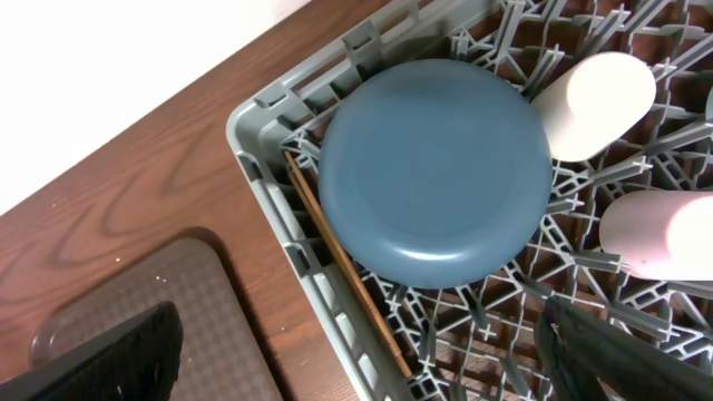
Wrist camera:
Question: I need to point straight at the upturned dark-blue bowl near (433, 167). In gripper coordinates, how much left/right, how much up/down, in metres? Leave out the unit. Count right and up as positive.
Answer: (0.059, -0.020)

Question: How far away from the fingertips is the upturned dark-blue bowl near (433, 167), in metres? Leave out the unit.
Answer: 0.196

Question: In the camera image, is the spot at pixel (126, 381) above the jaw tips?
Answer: no

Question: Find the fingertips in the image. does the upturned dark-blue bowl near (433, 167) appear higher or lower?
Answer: higher

